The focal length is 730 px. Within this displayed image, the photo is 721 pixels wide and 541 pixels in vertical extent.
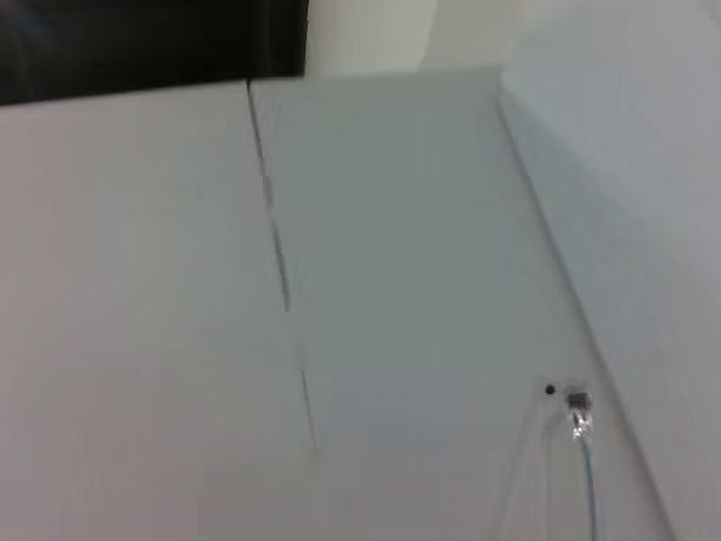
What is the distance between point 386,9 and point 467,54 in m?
0.468

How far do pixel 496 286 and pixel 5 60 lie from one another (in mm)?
2632

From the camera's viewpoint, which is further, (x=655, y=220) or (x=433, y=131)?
(x=433, y=131)

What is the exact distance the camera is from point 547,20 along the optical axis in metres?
0.864

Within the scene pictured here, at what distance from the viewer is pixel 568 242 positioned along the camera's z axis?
0.922 meters

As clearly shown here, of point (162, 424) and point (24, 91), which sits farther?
point (24, 91)

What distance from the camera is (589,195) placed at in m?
0.850

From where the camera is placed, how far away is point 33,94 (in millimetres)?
3115

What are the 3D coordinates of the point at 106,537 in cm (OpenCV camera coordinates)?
(-25.9, 27.3, 75.8)

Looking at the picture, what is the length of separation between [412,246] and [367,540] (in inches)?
14.25

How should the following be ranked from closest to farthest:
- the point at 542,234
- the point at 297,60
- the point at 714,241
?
the point at 714,241 < the point at 542,234 < the point at 297,60

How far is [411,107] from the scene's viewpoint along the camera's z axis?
1030mm

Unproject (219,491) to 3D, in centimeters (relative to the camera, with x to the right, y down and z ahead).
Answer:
(-15.0, 23.6, 79.0)

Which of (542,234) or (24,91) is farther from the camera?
(24,91)

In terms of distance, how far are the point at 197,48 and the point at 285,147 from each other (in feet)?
6.828

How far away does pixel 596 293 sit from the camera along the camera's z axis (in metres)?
0.872

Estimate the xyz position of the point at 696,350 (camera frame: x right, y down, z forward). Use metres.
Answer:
(0.313, 0.075, 0.689)

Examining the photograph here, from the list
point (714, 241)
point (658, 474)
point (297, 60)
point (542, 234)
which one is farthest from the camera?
point (297, 60)

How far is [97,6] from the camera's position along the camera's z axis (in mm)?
2621

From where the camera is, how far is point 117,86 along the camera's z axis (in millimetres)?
3090

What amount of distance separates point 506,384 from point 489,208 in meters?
0.243

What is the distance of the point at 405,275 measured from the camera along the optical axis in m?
0.926

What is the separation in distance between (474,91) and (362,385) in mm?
464
